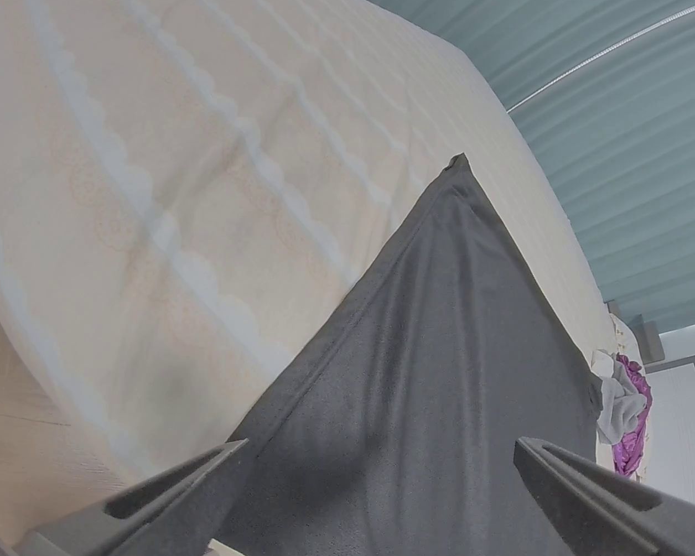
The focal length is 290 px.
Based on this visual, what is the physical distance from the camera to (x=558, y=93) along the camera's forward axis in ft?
3.444

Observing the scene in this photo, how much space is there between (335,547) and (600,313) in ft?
4.263

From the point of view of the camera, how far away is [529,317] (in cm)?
33.0

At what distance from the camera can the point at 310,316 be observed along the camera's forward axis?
161 millimetres

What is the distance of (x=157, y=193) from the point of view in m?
0.132

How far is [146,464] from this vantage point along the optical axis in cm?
9.6

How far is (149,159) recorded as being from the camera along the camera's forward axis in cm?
13.3

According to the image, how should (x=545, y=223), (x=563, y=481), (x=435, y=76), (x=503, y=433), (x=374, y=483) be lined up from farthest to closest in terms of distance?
(x=545, y=223), (x=435, y=76), (x=503, y=433), (x=374, y=483), (x=563, y=481)

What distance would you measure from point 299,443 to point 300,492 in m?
0.023

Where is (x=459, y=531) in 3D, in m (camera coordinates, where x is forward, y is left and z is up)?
(0.148, -0.076, -0.181)

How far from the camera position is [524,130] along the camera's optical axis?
1240mm

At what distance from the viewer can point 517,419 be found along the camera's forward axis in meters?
0.237

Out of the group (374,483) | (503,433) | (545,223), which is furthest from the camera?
(545,223)

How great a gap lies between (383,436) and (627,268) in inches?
76.26

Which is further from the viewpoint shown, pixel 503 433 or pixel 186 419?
pixel 503 433

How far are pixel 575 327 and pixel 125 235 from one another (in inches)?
29.00

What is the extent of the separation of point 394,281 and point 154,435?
0.168 meters

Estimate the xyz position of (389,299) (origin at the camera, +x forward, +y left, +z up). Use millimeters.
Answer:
(193, -28, -14)

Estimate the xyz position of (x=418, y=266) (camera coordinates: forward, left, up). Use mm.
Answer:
(222, -55, 9)

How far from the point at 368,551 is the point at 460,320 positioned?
185mm

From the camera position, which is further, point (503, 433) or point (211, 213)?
point (503, 433)

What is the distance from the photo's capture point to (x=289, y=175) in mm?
188

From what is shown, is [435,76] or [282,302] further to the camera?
[435,76]
